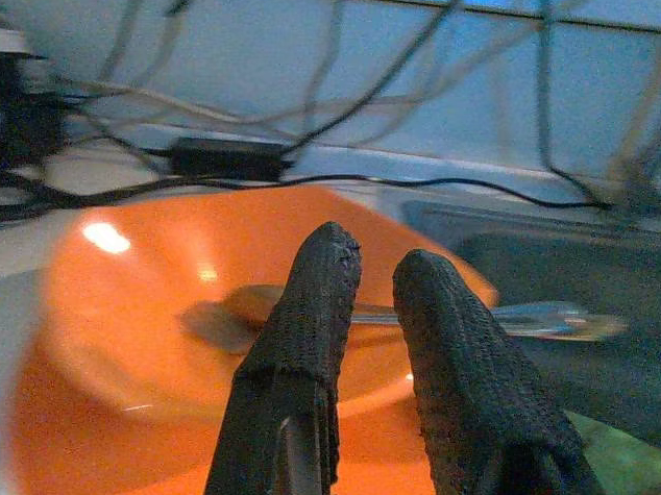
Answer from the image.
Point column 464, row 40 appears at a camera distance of 44.4 centimetres.
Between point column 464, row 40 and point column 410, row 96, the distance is 7.9 centimetres.
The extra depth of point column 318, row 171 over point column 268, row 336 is 45.4 centimetres.
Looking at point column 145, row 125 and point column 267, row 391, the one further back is point column 145, row 125.
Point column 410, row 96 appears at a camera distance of 48.3 centimetres.
